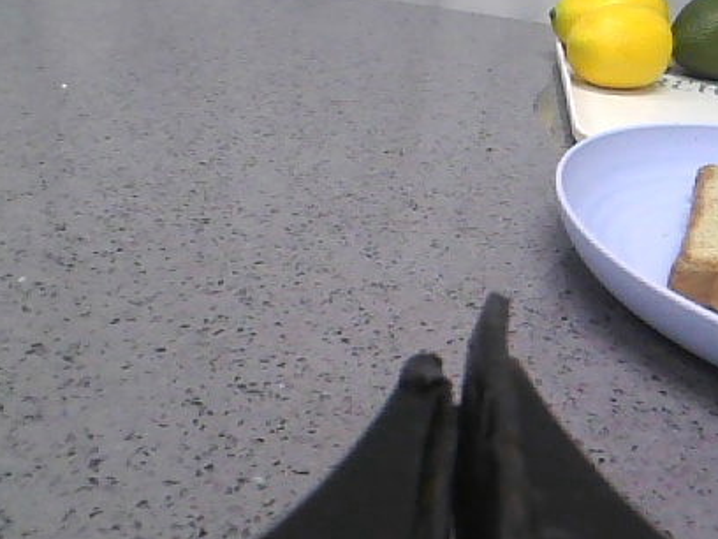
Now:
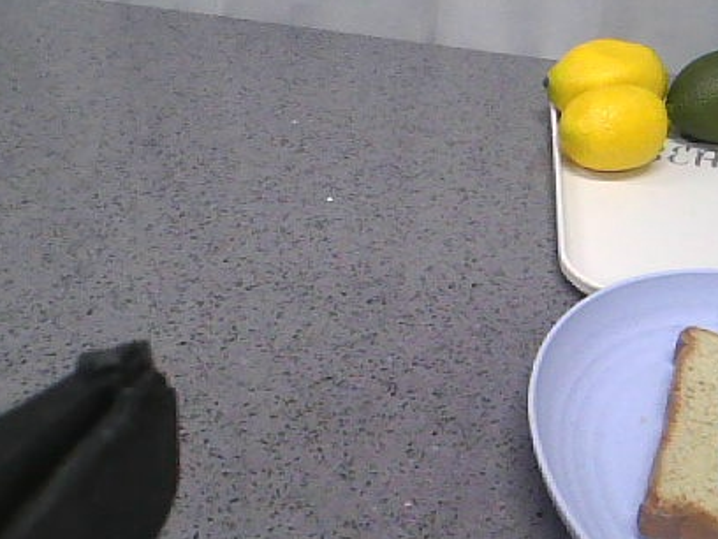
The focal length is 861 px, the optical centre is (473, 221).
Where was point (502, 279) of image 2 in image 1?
[517, 147]
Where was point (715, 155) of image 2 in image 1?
[717, 88]
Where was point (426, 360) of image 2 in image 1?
[446, 191]
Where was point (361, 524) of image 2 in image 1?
[388, 285]
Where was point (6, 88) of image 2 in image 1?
[21, 2]
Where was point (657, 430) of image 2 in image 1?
[680, 244]
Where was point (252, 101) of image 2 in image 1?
[263, 27]
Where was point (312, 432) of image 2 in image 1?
[335, 226]
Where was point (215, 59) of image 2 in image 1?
[226, 1]
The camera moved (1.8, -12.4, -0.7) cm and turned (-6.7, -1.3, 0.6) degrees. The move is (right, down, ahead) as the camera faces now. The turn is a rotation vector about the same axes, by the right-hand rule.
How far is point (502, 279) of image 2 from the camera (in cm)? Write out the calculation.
In image 1: (517, 147)
Lens distortion: small
Without the rotation = (517, 147) rotated by (6.7, 1.3, -0.6) degrees = (536, 43)
Disparity in y = 43 - 279 = -236 px
Pixels from centre = 43 - 221 = -178 px
Depth = (focal length * move down - pixels from centre * move ahead) / disparity = (861 * (-12.4) - (-178) * (-0.7)) / (-236) = (-10676.4 - 124.6) / (-236) = -10801 / (-236) = 45.8 cm
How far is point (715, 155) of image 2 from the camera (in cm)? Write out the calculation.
In image 1: (717, 88)
Lens distortion: small
Without the rotation = (717, 88) rotated by (6.7, 1.3, -0.6) degrees = (743, -22)
Disparity in y = -22 - 155 = -177 px
Pixels from centre = -22 - 221 = -243 px
Depth = (focal length * move down - pixels from centre * move ahead) / disparity = (861 * (-12.4) - (-243) * (-0.7)) / (-177) = (-10676.4 - 170.1) / (-177) = -10846.5 / (-177) = 61.3 cm
